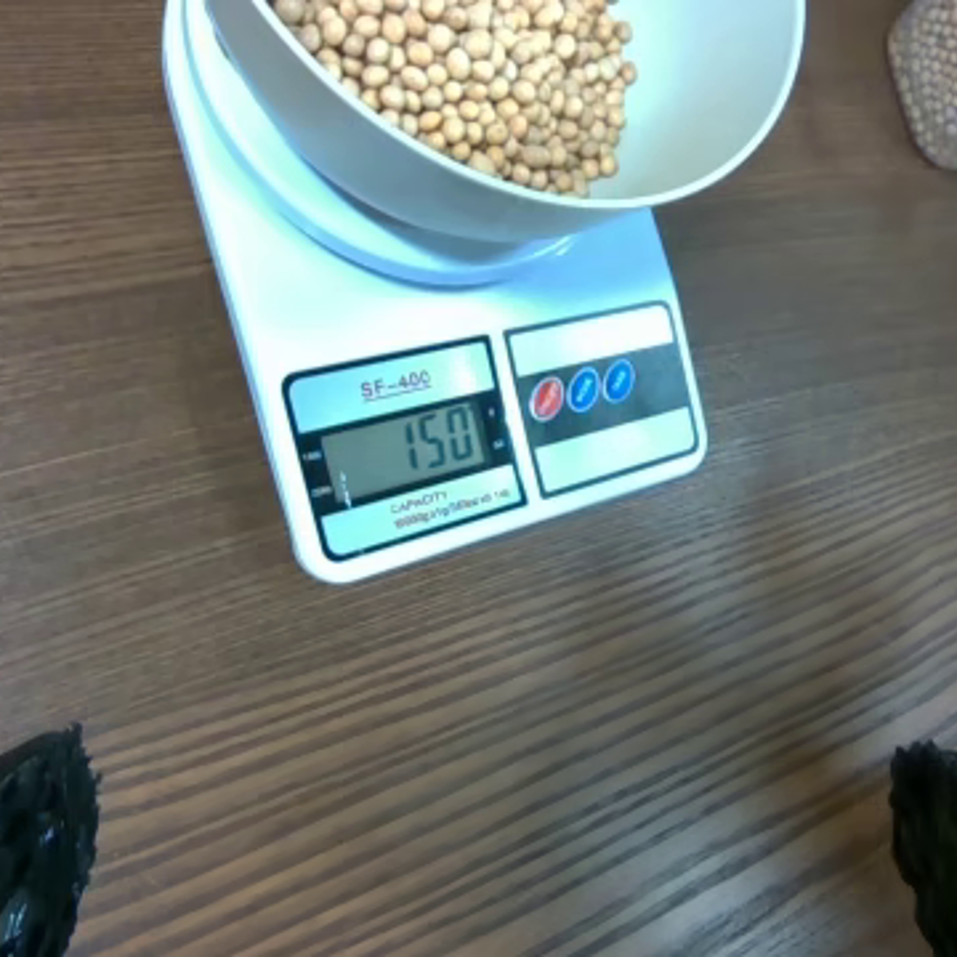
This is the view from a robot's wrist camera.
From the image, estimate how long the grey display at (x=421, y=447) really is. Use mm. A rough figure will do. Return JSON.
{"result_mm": 48}
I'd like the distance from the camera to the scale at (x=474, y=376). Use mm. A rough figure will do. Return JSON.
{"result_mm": 270}
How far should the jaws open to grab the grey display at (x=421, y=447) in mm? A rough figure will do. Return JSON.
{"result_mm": 20}
